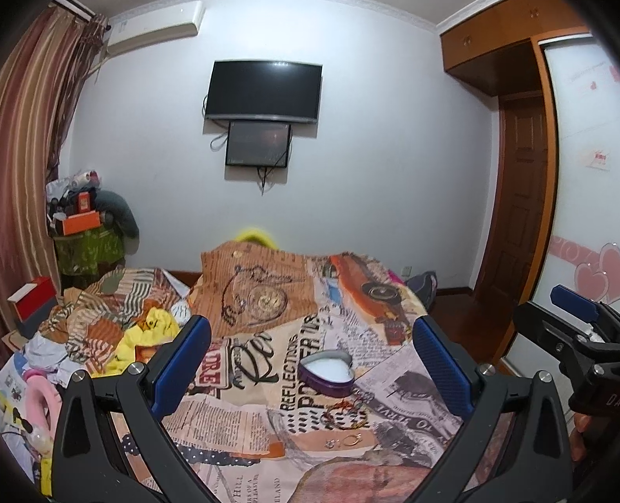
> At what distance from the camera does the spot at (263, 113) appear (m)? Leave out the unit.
1.320
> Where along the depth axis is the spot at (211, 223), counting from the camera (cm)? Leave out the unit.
154.6
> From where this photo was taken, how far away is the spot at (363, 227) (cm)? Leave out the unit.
172.1
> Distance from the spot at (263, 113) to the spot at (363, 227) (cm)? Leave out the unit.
104.8
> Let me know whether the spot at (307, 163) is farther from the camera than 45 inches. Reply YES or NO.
YES
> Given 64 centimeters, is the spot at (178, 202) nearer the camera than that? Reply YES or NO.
NO
